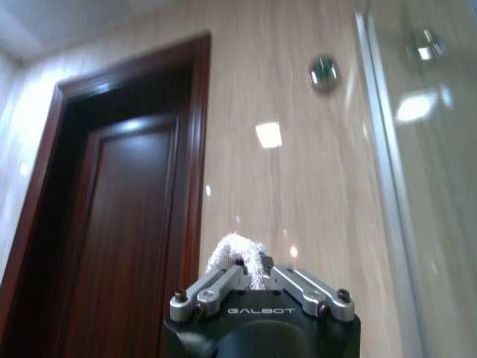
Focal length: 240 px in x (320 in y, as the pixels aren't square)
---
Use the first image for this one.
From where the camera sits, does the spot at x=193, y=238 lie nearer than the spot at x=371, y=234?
nope
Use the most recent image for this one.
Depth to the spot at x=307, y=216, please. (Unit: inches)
26.6 inches
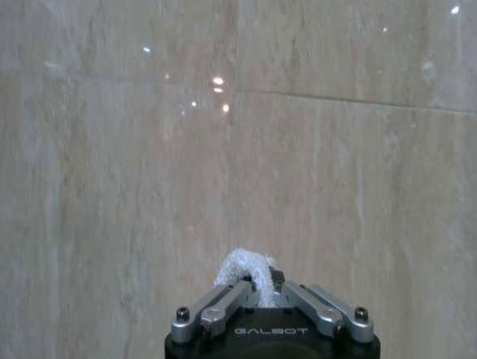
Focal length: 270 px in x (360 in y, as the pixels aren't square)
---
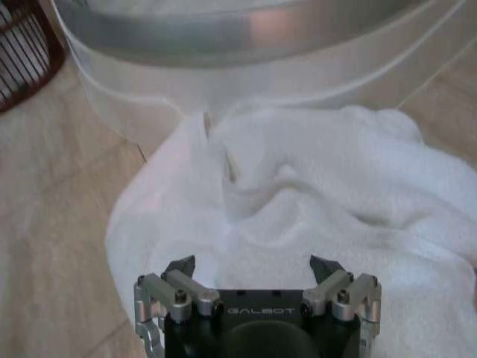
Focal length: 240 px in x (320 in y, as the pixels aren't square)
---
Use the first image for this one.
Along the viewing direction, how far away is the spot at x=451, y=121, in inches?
23.5 inches
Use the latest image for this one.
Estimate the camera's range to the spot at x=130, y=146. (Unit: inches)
21.7 inches
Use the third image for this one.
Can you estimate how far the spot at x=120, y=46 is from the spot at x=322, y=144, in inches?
14.6 inches
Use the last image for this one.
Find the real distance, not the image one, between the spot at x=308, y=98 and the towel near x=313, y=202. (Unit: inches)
7.3 inches
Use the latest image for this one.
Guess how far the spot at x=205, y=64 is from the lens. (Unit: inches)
15.5 inches
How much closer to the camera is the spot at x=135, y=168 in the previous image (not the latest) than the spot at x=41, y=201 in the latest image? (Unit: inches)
9.7 inches
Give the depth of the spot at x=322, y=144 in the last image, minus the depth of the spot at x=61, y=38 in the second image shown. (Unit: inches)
2.0 inches
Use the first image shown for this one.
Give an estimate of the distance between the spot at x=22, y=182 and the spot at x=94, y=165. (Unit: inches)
13.1 inches
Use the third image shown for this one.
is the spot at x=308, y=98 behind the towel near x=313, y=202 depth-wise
yep
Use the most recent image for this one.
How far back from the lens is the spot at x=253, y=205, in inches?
13.1 inches
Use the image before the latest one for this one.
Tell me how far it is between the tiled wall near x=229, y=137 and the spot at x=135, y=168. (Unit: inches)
3.7 inches
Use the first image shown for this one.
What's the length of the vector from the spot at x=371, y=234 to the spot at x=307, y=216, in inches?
6.3 inches
